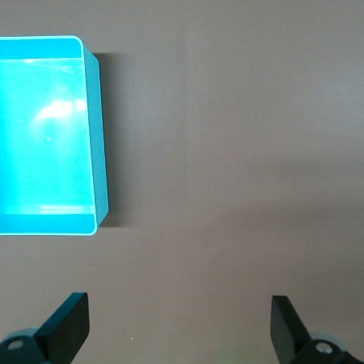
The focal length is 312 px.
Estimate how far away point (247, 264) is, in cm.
65.2
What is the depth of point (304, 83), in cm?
57.4
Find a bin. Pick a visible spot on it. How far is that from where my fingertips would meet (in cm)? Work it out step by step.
Where the fingertips would meet: at (180, 313), depth ≈ 16.4 cm
Bin: at (97, 136), depth ≈ 55.9 cm
Forward = object depth − fingertip depth = 55.9 − 16.4 = 39.5 cm
Right of the fingertips ≈ -17.4 cm
Down from the fingertips ≈ -16.9 cm
Straight-line distance = √(forward² + right² + down²) = √(39.5² + (-17.4)² + (-16.9)²) = 46.4 cm
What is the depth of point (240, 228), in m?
0.635
